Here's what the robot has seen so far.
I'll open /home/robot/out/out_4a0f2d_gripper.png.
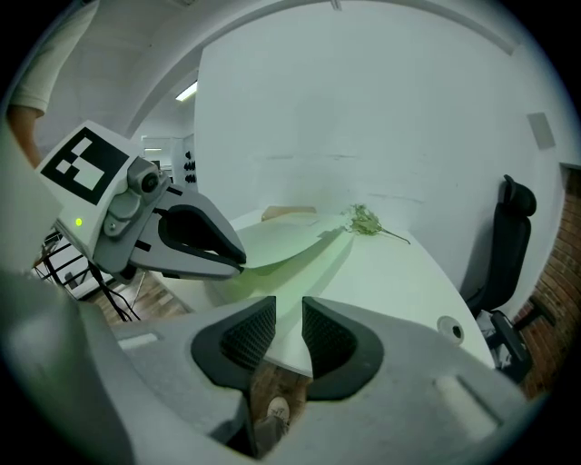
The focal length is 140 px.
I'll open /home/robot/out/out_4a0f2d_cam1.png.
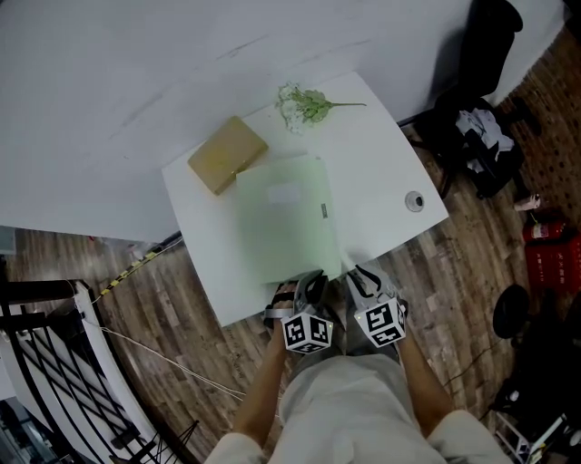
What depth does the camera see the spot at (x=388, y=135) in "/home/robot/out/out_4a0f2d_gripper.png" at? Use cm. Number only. 45.1
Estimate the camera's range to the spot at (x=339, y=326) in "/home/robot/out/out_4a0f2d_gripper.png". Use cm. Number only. 6.1
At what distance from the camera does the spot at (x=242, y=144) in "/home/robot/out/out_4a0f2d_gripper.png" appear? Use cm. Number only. 71.4
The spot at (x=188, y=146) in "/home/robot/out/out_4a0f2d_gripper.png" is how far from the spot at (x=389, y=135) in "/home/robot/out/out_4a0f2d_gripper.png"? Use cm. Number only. 550.6
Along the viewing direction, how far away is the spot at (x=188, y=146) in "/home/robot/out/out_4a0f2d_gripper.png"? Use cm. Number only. 357.7
